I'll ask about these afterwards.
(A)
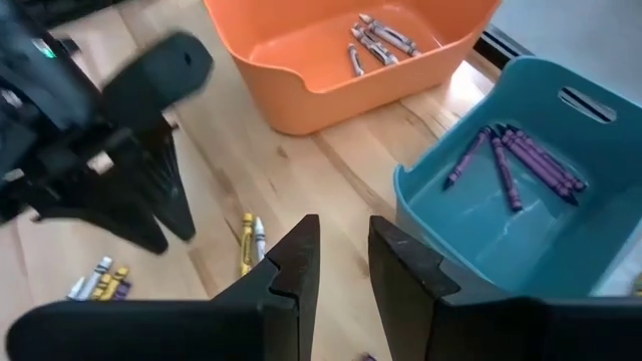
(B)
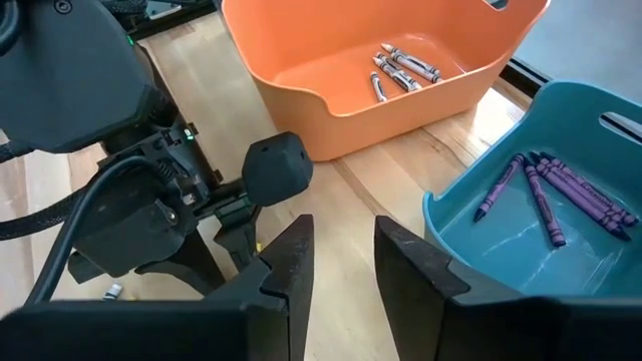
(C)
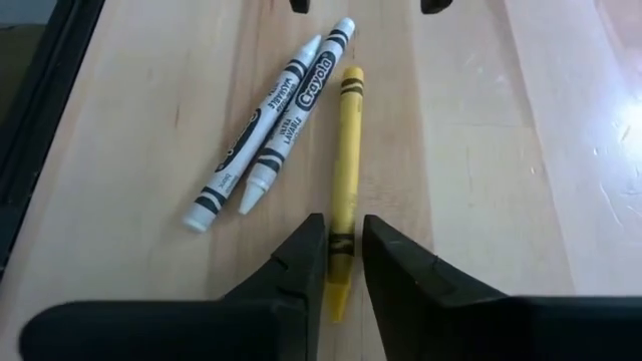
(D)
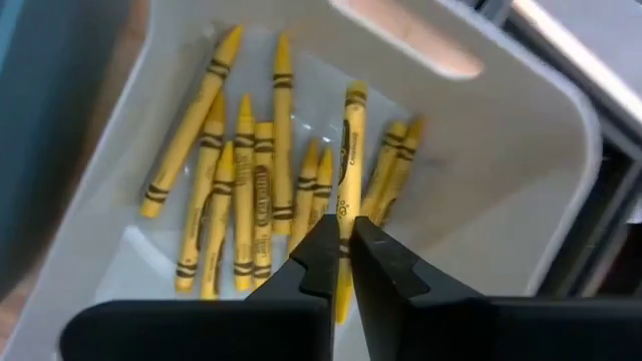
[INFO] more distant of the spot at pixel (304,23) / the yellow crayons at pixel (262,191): The yellow crayons at pixel (262,191).
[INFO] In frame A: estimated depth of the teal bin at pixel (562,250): 26.4 centimetres.
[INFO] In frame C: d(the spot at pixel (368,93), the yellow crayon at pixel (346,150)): 3.1 centimetres.
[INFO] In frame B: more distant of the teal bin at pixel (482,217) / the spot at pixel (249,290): The teal bin at pixel (482,217).
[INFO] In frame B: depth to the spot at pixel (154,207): 15.9 centimetres.
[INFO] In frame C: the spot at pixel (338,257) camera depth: 10.2 centimetres.
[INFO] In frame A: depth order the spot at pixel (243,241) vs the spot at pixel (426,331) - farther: The spot at pixel (243,241).
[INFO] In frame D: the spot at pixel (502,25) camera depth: 15.6 centimetres.
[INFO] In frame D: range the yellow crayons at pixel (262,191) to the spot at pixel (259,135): 2.6 centimetres.
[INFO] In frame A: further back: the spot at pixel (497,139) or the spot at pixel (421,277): The spot at pixel (497,139).
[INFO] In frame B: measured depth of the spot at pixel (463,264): 7.2 centimetres.
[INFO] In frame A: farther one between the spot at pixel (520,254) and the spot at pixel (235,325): The spot at pixel (520,254).
